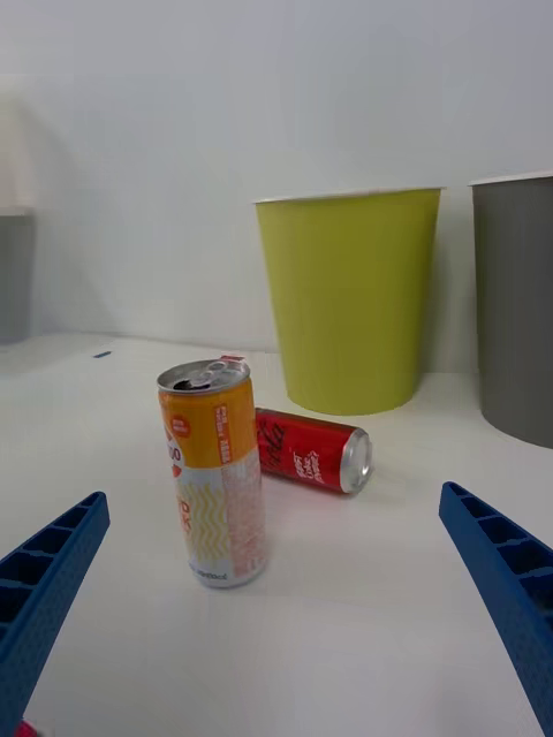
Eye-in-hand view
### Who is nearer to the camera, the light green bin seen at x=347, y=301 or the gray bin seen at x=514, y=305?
The gray bin.

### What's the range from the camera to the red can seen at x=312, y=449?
345 mm.

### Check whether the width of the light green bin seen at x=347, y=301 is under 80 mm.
No.

